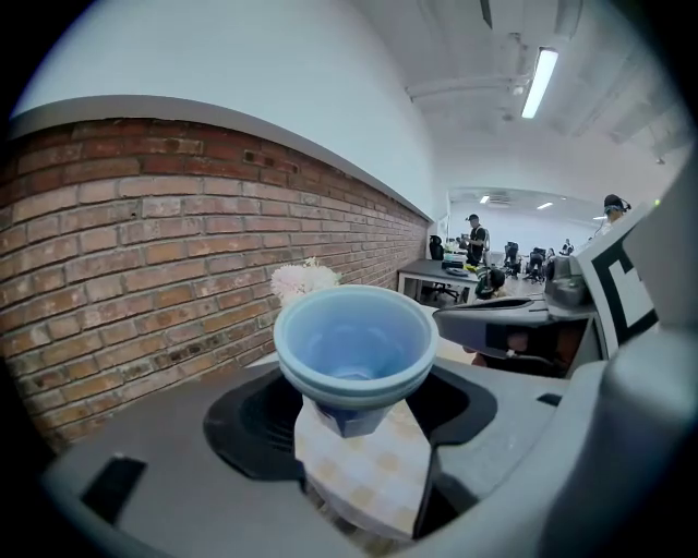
what is distance of the container at (356, 342) to the camera
Answer in centimeters. Digits only.
Answer:
9.3
Tell me how far it is between pixel (358, 180) and the container at (356, 342). Answer in centimeters. Digits only.
Answer:
106.9
What is the Euclidean distance between pixel (247, 363) and pixel (429, 246)? Answer in centimeters. Digits only.
Answer:
303.5
Pixel (389, 354) is how far from pixel (269, 256)? Answer in centimeters. Digits only.
Answer:
59.3
From where this photo was taken, how far away is pixel (348, 205)? Answer in centimeters. Digits only.
Answer:
90.5
Between pixel (348, 205) and pixel (336, 141), what's the distance? Answer in centimeters. Digits only.
Answer:
37.9
Is pixel (429, 246) nearer the camera than pixel (389, 354) is? Return a boolean.
Answer:
False
How far is pixel (336, 141) from me, looking through this camera? Answer in centimeters. Digits only.
Answer:
55.3
